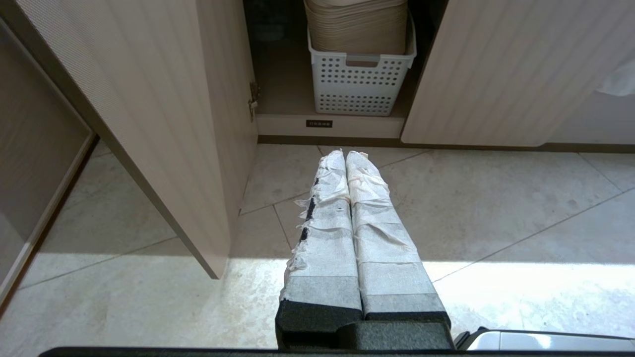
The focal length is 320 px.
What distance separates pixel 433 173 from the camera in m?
0.918

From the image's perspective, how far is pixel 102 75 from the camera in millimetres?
271

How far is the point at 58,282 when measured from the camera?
714 millimetres

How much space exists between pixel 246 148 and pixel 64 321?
1.745 feet

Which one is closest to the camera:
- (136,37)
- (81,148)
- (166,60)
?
(136,37)

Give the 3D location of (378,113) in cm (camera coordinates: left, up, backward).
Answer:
(-17.5, 19.7, -92.4)

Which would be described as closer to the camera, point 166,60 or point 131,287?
point 166,60

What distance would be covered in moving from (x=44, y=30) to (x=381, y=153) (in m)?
0.826

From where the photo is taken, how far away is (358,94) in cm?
86.8

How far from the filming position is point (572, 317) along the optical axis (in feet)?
2.293

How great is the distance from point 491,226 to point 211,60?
0.757 m

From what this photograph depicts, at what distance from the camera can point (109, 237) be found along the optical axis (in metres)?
0.778

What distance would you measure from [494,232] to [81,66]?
2.878ft

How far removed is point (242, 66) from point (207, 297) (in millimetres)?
515

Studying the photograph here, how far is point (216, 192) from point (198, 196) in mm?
88

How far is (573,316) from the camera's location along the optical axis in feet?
2.298

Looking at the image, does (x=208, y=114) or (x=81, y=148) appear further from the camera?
(x=81, y=148)

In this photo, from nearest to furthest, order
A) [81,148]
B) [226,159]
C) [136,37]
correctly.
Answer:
[136,37] → [226,159] → [81,148]

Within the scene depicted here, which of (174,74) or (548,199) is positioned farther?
(548,199)

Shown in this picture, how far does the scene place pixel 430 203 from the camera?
86.0cm

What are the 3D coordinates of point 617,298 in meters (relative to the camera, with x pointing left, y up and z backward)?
(-0.683, -0.264, -0.726)

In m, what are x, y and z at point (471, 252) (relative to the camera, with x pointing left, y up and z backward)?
(-0.375, -0.171, -0.782)

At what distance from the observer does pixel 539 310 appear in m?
0.707
